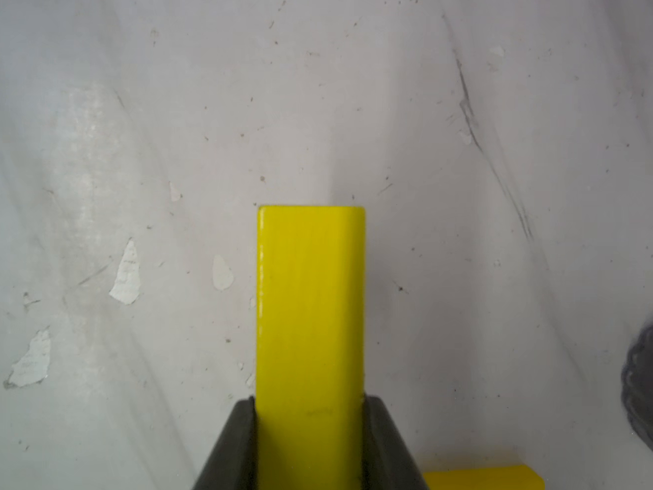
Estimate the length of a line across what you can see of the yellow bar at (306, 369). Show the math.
True size ≈ 2.6 cm
Edges: (256, 369), (363, 369)
Size in pixels = 363 - 256 = 107 px
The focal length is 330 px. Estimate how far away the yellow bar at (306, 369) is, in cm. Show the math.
Depth = focal length * true size / size in pixels = 330 * 2.6 / 107 = 8.0 cm
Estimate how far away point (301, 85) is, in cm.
18.6
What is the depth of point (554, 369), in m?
0.228
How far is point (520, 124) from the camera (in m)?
0.218
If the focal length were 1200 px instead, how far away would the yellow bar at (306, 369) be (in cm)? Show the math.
Depth = focal length * true size / size in pixels = 1200 * 2.6 / 107 = 29.2 cm
